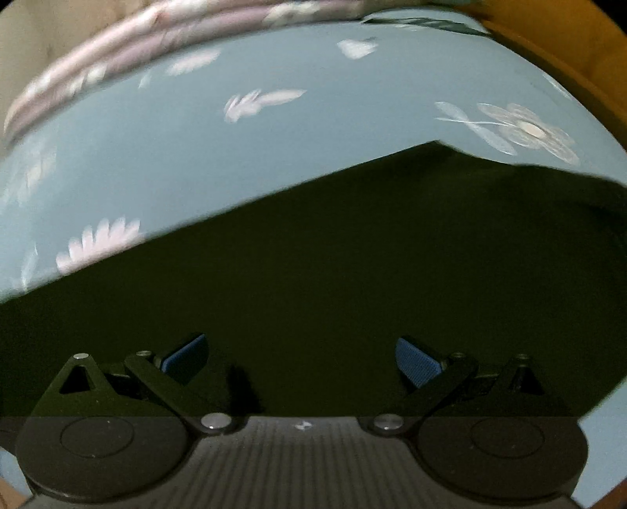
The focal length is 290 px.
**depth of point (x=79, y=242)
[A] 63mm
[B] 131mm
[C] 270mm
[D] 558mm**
[C] 270mm

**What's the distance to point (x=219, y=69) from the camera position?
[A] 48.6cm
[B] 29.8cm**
[A] 48.6cm

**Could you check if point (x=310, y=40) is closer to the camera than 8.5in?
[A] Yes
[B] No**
[B] No

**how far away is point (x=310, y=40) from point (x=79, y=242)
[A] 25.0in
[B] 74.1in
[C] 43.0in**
[A] 25.0in

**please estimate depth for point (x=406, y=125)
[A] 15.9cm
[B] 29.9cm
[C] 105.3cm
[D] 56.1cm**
[B] 29.9cm

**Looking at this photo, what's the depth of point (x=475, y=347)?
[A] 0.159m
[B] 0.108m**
[A] 0.159m

